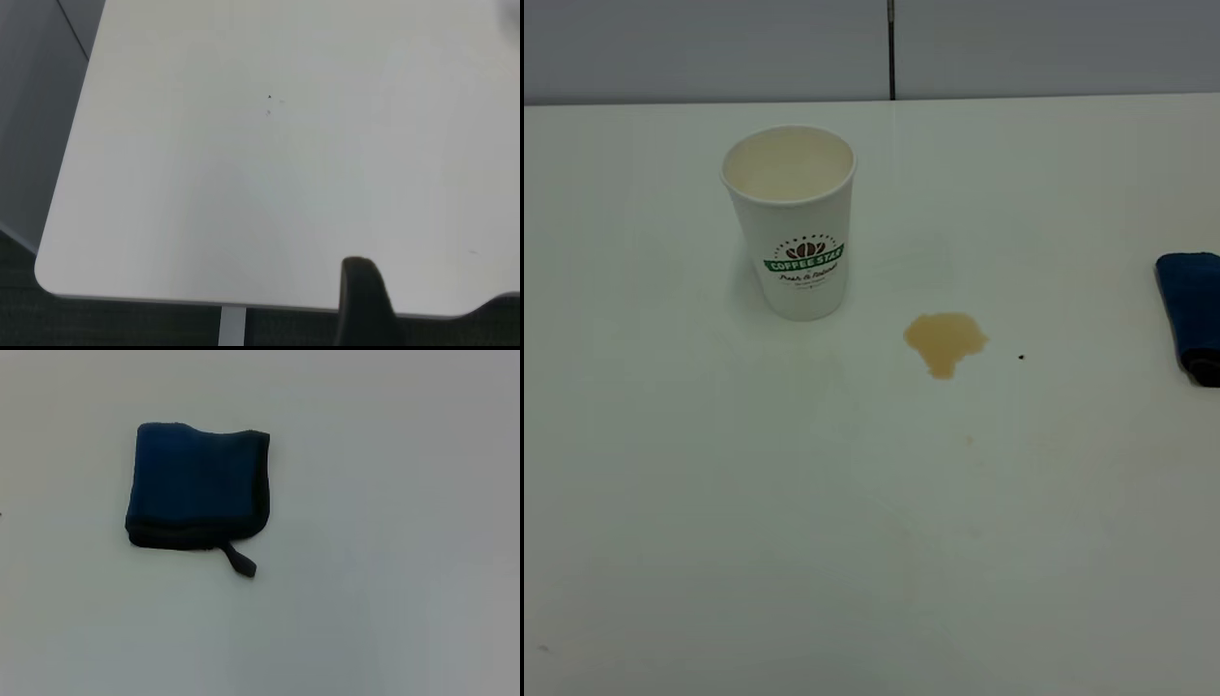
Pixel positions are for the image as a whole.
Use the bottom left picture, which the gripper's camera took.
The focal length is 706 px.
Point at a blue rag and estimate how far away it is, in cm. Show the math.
Location: (198, 486)
Edges: (131, 488), (268, 506)
Size in the image = √((268 − 131)² + (506 − 488)²) = 138 px
Physical size ≈ 11.1 cm
Depth = focal length × physical size / size in the image = 706 × 11.1 / 138 = 56.8 cm
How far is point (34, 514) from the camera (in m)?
0.573
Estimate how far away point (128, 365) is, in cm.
65.2
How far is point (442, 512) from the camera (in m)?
0.566
